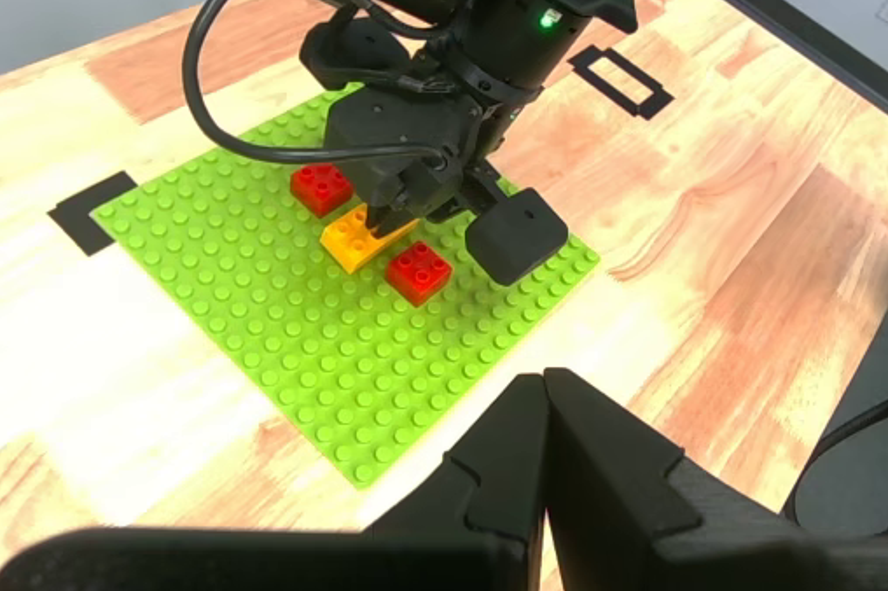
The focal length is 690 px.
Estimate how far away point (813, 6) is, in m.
2.577
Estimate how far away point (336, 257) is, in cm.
45.9
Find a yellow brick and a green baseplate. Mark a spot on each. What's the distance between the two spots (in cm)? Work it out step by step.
Yellow brick: pixel (348, 240), depth ≈ 45.7 cm
Green baseplate: pixel (364, 369), depth ≈ 42.3 cm
Gap in the image plane ≈ 8.3 cm
Depth gap = 45.7 - 42.3 = 3.4 cm
Distance = √(gap in the image plane² + depth gap²) = √(8.3² + 3.4²) = 9.0 cm
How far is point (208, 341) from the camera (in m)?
0.413
